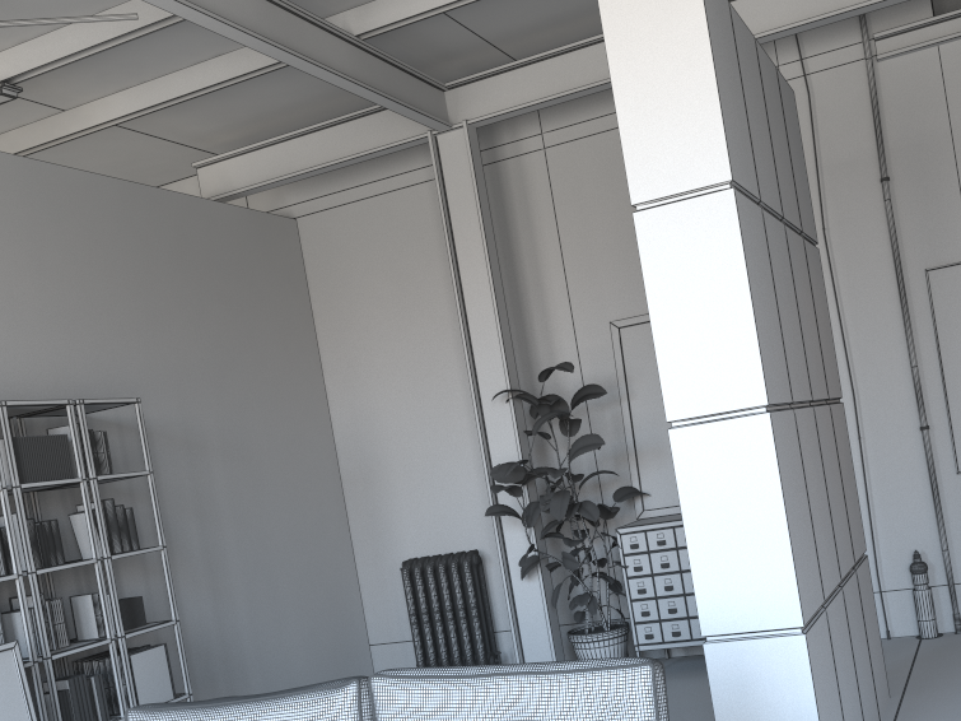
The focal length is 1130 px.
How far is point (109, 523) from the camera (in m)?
6.08
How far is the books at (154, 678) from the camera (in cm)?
614.4
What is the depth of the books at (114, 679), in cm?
620.4
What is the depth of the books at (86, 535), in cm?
605.1
